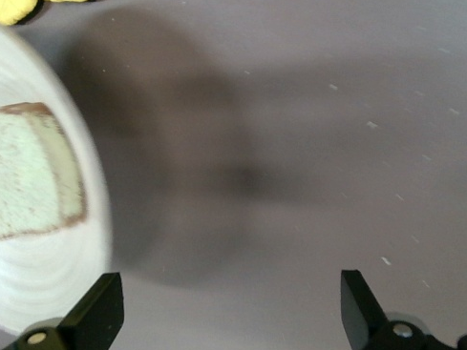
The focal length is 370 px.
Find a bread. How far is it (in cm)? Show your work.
Position in the image: (20, 172)
Edge pixels: (0, 108), (49, 232)
Apparent span = sqrt((49 - 0)^2 + (232 - 108)^2) = 133 px
Physical span: about 11.4 cm
Distance from the camera = focal length * physical span / apparent span = 370 * 11.4 / 133 = 31.7 cm
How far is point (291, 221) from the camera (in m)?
0.344
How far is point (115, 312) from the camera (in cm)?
14.1
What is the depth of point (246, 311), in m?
0.393
